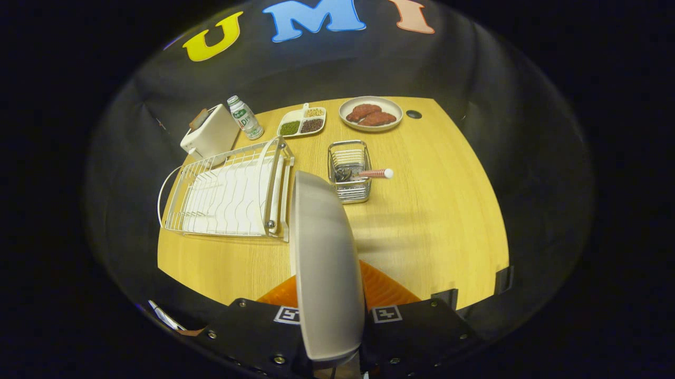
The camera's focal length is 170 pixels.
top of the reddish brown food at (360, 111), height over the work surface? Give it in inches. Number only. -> 1.1
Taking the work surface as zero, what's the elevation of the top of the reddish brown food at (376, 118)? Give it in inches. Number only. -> 1.0
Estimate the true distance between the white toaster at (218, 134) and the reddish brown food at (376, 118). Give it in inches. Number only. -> 19.9
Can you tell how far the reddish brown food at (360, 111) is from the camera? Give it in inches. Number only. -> 19.0
